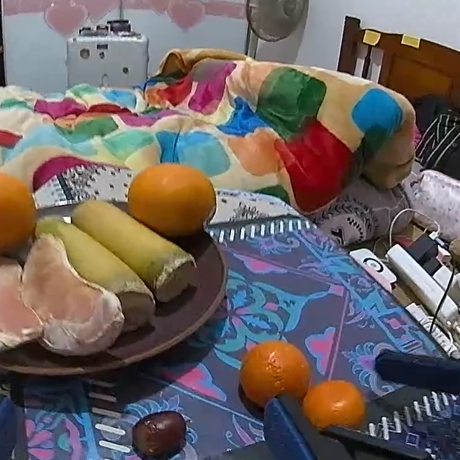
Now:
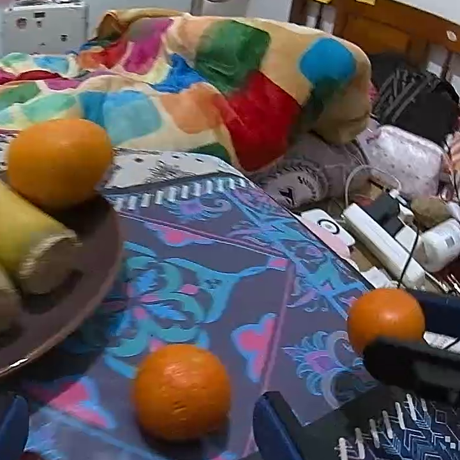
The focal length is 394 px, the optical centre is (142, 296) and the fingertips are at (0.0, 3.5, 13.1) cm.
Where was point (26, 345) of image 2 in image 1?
[159, 337]
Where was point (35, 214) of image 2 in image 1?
[161, 240]
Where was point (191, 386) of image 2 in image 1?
[286, 366]
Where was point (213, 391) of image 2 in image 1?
[300, 372]
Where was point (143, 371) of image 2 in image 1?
[251, 357]
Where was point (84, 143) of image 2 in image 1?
[196, 187]
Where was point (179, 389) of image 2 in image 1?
[278, 368]
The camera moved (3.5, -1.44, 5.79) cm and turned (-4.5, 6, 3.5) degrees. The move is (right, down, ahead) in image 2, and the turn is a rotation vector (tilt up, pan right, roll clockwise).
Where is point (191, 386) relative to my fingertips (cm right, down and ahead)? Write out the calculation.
Match in image 1: (286, 366)
Lens distortion: large, but it has little effect on this depth
With the camera's turn undone = (286, 366) rotated by (4.5, -6, -3.5) degrees = (243, 325)
Parallax in y = 325 − 386 = -61 px
Pixels from centre = 325 − 296 = 29 px
Depth = (focal length × move down − pixels from centre × move ahead) / parallax = (394 × (-1.44) − 29 × 5.79) / (-61) = (-567.36 − 167.91) / (-61) = -735.27 / (-61) = 12.1 cm
Right of the camera = (x − centre x) × depth / focal length = (191 − 142) × 12.1 / 394 = 1.5 cm
Down from the camera = (y − centre y) × depth / focal length = (386 − 296) × 12.1 / 394 = 2.8 cm
From the fingertips = (right, down, depth) − fingertips = (1.5, 2.8, 12.1) − (0.0, 3.5, 13.1) = (1.5, -0.7, -1.0) cm
Between the fingers? yes
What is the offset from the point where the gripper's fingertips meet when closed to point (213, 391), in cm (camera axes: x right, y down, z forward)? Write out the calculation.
Match in image 1: (300, 372)
Lens distortion: large, but it has little effect on this depth
With the camera's turn undone = (300, 372) rotated by (4.5, -6, -3.5) degrees = (256, 330)
Parallax in y = 330 − 391 = -61 px
Pixels from centre = 330 − 296 = 34 px
Depth = (focal length × move down − pixels from centre × move ahead) / parallax = (394 × (-1.44) − 34 × 5.79) / (-61) = (-567.36 − 196.86) / (-61) = -764.22 / (-61) = 12.5 cm
Right of the camera = (x − centre x) × depth / focal length = (213 − 142) × 12.5 / 394 = 2.3 cm
Down from the camera = (y − centre y) × depth / focal length = (391 − 296) × 12.5 / 394 = 3.0 cm
From the fingertips = (right, down, depth) − fingertips = (2.3, 3.0, 12.5) − (0.0, 3.5, 13.1) = (2.3, -0.5, -0.6) cm
Between the fingers? maybe
